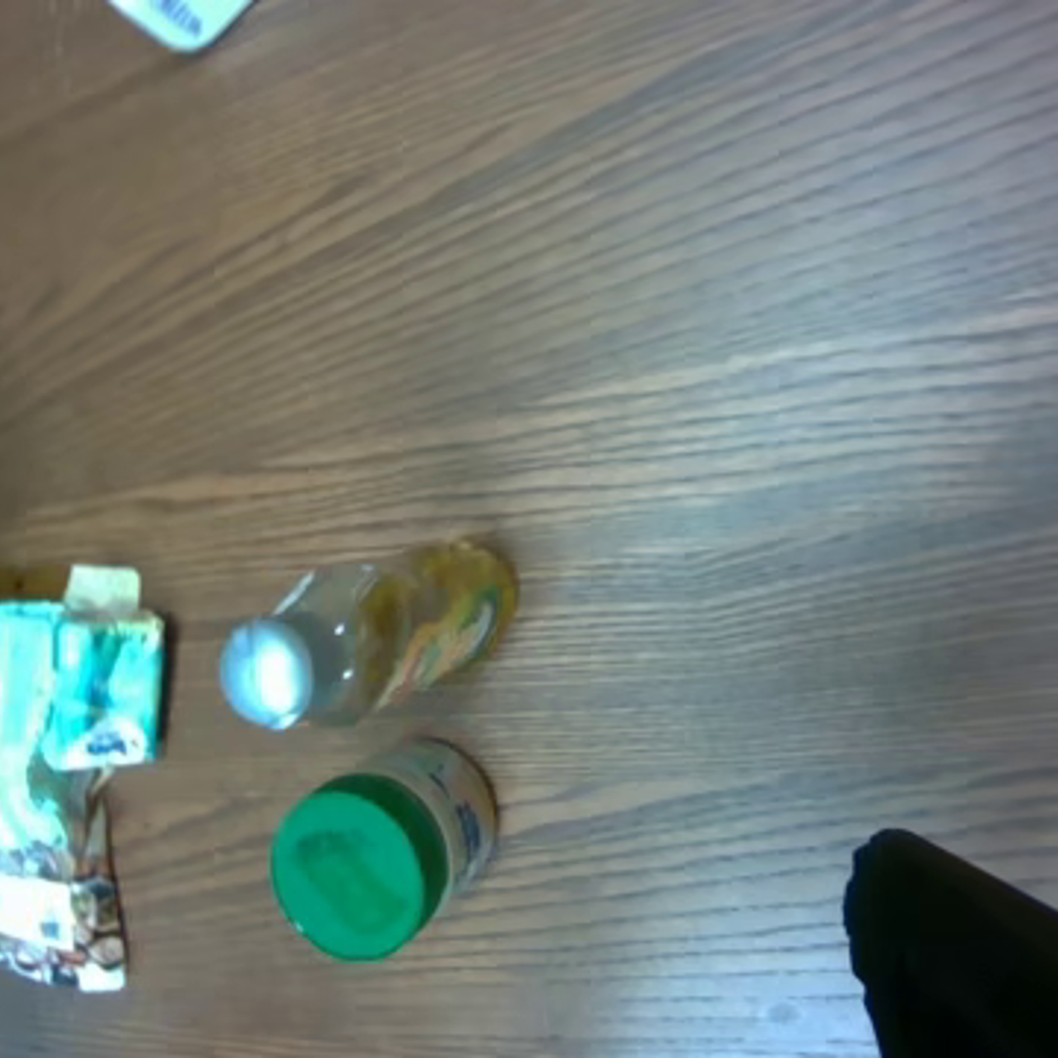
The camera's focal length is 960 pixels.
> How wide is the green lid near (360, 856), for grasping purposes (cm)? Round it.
7
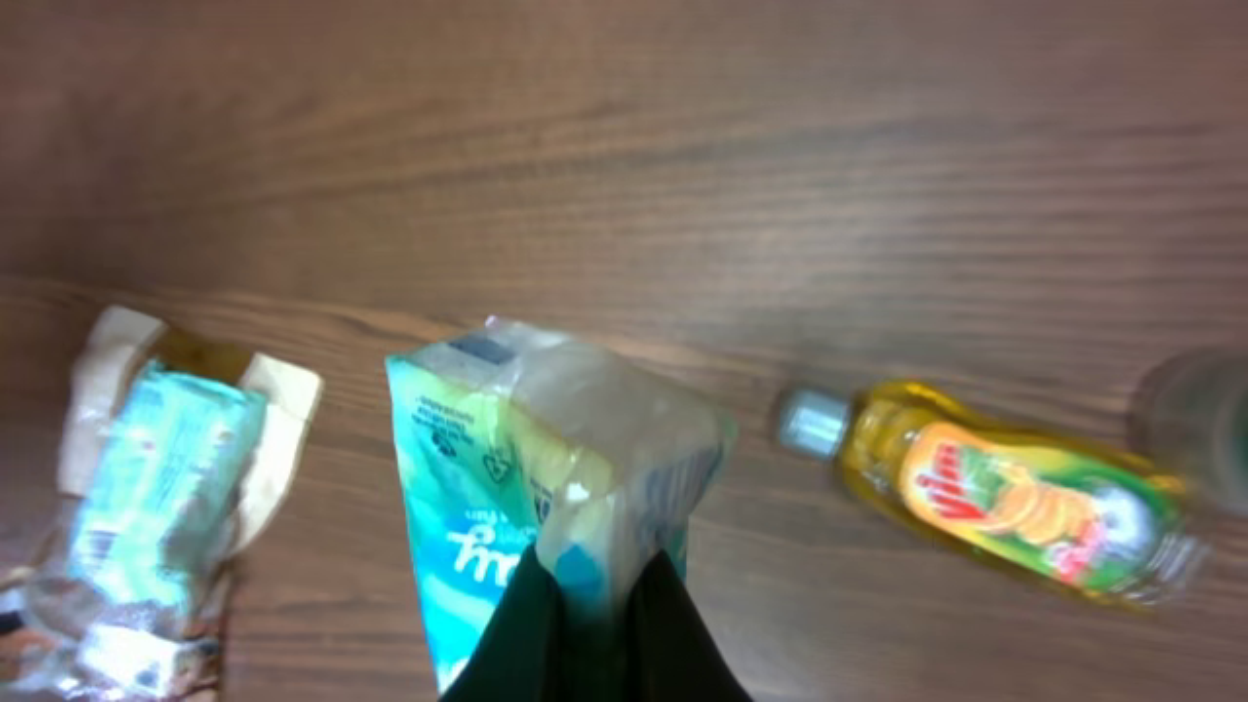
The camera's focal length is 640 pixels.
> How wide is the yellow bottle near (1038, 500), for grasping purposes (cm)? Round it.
5
